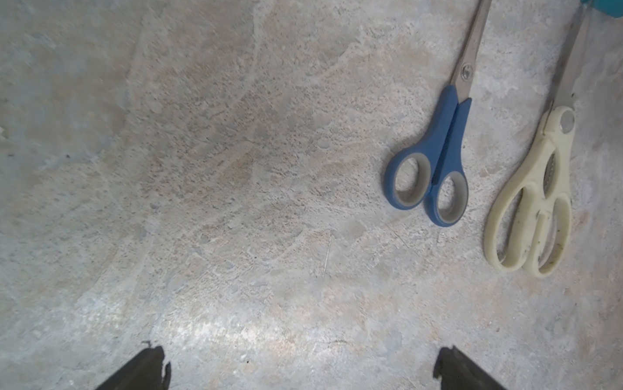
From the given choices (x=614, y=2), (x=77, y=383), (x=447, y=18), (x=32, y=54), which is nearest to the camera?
(x=32, y=54)

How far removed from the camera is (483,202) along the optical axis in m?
0.214

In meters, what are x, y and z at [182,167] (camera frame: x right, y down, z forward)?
(-0.061, -0.012, 0.137)

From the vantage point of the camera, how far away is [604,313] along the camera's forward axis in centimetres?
29.6

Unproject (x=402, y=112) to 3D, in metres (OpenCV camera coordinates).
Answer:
(0.054, -0.047, 0.178)

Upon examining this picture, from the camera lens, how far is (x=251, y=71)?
14.3 cm

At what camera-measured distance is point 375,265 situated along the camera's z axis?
7.29 inches

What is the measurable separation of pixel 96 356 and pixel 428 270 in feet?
0.634

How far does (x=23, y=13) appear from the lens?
109 millimetres

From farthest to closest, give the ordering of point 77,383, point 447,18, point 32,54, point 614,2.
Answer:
point 614,2 → point 447,18 → point 77,383 → point 32,54

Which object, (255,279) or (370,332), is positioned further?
(370,332)

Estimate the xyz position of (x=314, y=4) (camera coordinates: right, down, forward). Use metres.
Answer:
(0.001, -0.092, 0.150)

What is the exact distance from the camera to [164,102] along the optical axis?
130mm

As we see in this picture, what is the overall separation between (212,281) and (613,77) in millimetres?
346

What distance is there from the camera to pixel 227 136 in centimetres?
14.2

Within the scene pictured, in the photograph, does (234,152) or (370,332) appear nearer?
(234,152)

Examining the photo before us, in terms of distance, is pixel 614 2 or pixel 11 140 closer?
pixel 11 140

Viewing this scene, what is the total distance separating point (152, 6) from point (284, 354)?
0.176 meters

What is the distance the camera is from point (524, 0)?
0.203 metres

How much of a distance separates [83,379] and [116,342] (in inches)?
0.79

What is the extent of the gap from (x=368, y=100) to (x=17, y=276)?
182mm

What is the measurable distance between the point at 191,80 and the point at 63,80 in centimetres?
4.9

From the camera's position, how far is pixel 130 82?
0.124m
